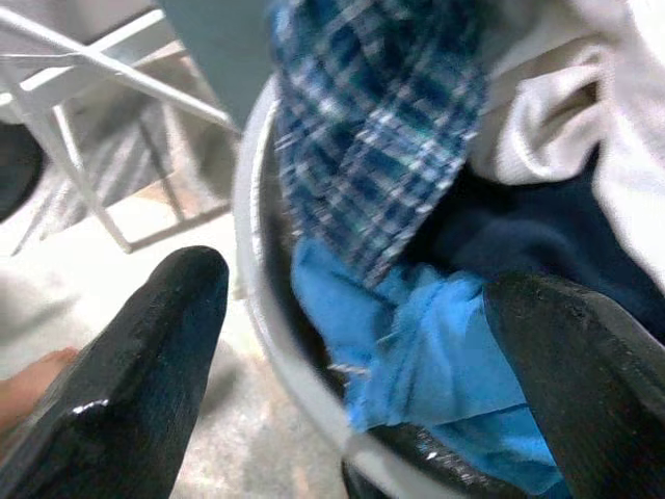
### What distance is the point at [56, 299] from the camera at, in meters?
Approximately 0.864 meters

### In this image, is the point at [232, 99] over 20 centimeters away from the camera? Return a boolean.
True

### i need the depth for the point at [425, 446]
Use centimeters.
Approximately 15.2 centimeters

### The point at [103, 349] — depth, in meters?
Approximately 0.063 meters

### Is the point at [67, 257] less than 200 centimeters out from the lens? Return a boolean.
True

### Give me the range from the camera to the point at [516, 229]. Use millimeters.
Approximately 137 millimeters

